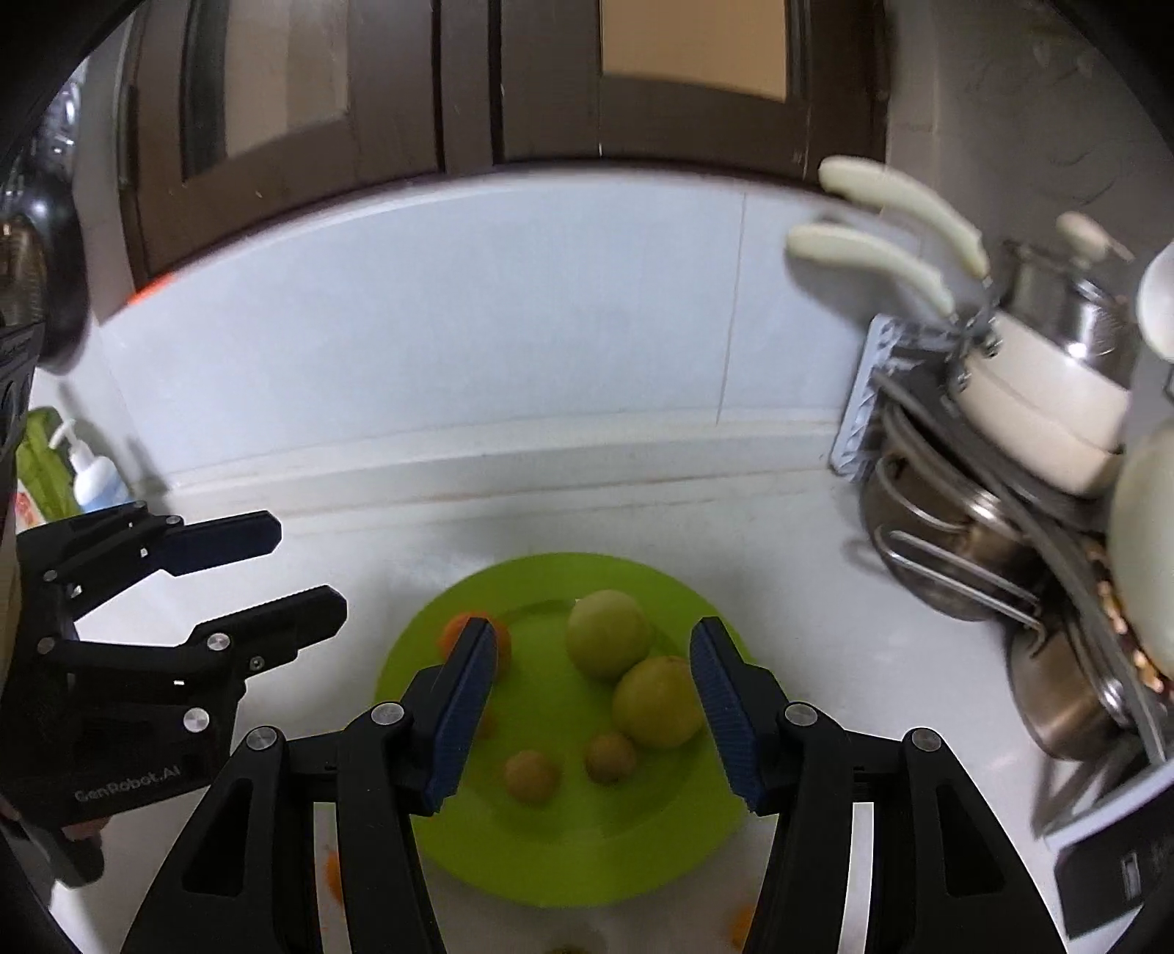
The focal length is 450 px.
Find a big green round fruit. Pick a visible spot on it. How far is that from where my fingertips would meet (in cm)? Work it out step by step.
Where the fingertips would meet: at (598, 628), depth ≈ 12.9 cm
Big green round fruit: at (609, 630), depth ≈ 23.5 cm
Forward = object depth − fingertip depth = 23.5 − 12.9 = 10.6 cm
Right of the fingertips ≈ 0.7 cm
Down from the fingertips ≈ 3.1 cm
Distance = √(forward² + right² + down²) = √(10.6² + 0.7² + 3.1²) = 11.1 cm
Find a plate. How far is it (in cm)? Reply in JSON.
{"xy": [596, 846], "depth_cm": 17.6}
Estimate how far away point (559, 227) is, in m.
0.266
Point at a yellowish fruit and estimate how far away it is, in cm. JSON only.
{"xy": [654, 704], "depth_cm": 20.5}
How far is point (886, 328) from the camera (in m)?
0.296
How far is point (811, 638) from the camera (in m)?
0.278
